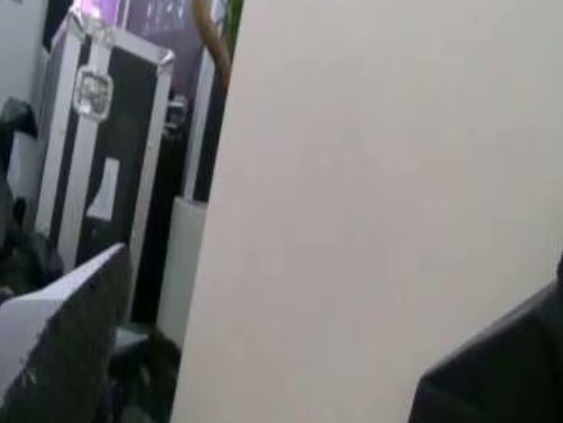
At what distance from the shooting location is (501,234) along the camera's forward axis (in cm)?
40.8

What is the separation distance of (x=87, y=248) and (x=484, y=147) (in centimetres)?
92.5

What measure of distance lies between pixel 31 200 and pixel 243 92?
0.580 meters

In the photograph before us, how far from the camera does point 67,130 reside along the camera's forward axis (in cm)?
107.4

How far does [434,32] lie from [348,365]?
0.871 ft

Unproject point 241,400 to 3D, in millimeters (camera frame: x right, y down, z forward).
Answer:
(-50, 181, 623)

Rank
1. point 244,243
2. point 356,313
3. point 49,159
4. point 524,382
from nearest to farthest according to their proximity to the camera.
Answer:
point 524,382, point 356,313, point 244,243, point 49,159

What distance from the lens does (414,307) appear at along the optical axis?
45.7 centimetres

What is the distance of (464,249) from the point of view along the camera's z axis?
0.431 meters

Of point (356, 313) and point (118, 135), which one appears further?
point (118, 135)

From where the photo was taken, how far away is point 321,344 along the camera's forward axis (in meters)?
0.539

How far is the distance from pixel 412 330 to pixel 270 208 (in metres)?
0.253

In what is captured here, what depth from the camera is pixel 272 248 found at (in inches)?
24.91

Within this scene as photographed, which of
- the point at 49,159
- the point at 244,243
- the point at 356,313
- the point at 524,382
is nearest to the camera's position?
the point at 524,382

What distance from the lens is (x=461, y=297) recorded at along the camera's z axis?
42.5 centimetres

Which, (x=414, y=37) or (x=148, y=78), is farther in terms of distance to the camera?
(x=148, y=78)

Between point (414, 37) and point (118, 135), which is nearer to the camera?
point (414, 37)

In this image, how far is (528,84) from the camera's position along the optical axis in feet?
1.359

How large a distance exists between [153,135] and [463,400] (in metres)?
0.940

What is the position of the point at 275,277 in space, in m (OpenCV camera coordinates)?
(-0.007, 0.062, 0.619)

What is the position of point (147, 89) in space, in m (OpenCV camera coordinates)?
(-0.308, -0.209, 1.157)

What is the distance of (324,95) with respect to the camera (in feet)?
1.997

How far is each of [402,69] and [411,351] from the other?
0.220 meters
